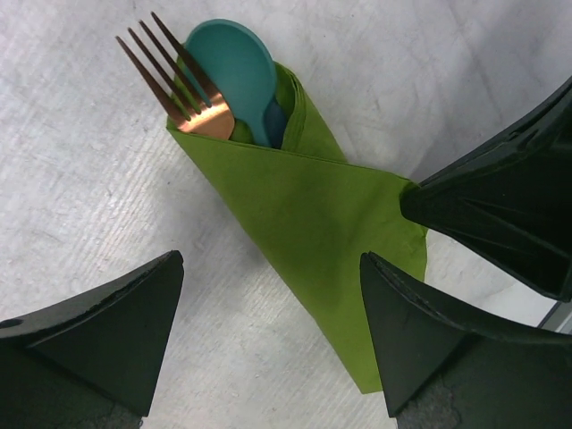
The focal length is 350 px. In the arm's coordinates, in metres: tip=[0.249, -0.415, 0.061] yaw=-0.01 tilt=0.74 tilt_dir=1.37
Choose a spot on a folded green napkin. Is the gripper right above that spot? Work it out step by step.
Folded green napkin: pixel (304, 224)
Spot straight below the gripper: (265, 243)
Gap right in the image ≈ 0.020 m
Gap up in the image ≈ 0.009 m
Image right, in the arm's axes = (cos(yaw), sin(yaw)) = (cos(-0.01), sin(-0.01)) = (1.000, -0.010)
Image up, in the arm's axes = (-sin(yaw), cos(yaw)) = (0.010, 1.000)
Move = gap right × image right + gap up × image up = 0.020 × (1.000, -0.010) + 0.009 × (0.010, 1.000) = (0.020, 0.009) m
Target = tip + move = (0.249, -0.415) + (0.020, 0.009) = (0.269, -0.406) m
Distance to move = √(0.020² + 0.009²) = 0.022 m
Lined up (within 0.02 m)? 0.022 ≥ 0.02, so no
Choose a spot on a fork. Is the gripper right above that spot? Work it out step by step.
Fork: pixel (192, 102)
Spot straight below the gripper: (265, 243)
Gap right in the image ≈ -0.034 m
Gap up in the image ≈ 0.068 m
Image right, in the arm's axes = (cos(yaw), sin(yaw)) = (cos(-0.01), sin(-0.01)) = (1.000, -0.010)
Image up, in the arm's axes = (-sin(yaw), cos(yaw)) = (0.010, 1.000)
Move = gap right × image right + gap up × image up = -0.034 × (1.000, -0.010) + 0.068 × (0.010, 1.000) = (-0.033, 0.068) m
Target = tip + move = (0.249, -0.415) + (-0.033, 0.068) = (0.216, -0.347) m
Distance to move = √((-0.033)² + 0.068²) = 0.076 m
Lined up (within 0.02 m)? 0.076 ≥ 0.02, so no
